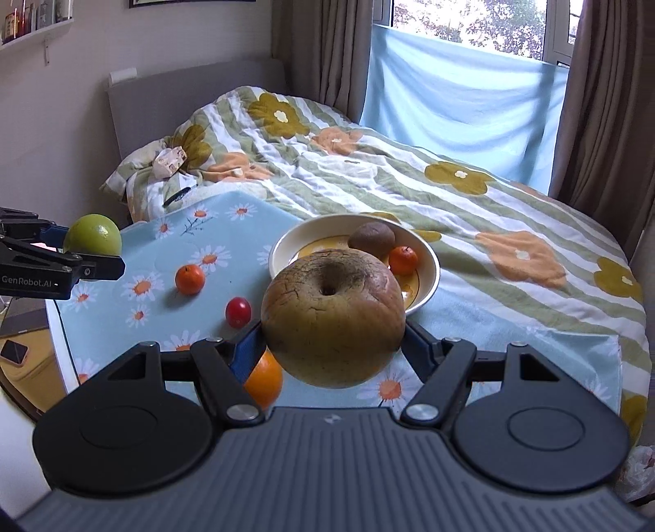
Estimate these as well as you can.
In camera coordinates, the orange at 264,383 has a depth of 8.6 inches.
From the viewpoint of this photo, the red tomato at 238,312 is 11.7 inches away.
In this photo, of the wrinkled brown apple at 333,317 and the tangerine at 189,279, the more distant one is the tangerine.
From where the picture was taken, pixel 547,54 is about 36.5 inches away.
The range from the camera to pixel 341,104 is 65.1 inches.
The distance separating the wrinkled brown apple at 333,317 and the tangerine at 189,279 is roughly 10.9 inches.
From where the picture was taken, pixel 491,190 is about 38.8 inches away.
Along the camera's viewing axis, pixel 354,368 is 4.4 inches out.
